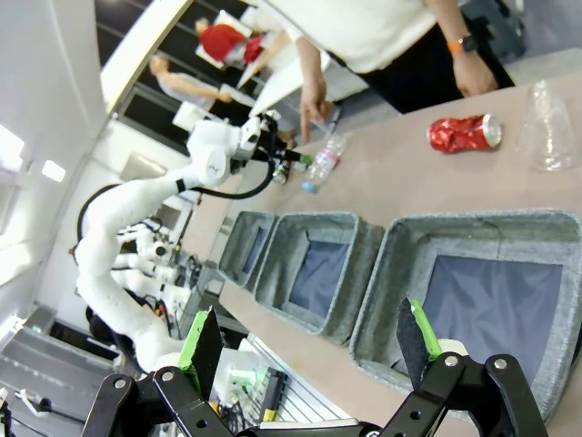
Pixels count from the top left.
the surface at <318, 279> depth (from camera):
70 cm
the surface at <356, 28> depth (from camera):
63 cm
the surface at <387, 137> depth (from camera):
71 cm
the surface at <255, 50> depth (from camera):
322 cm
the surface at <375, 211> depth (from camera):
65 cm
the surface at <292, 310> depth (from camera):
73 cm
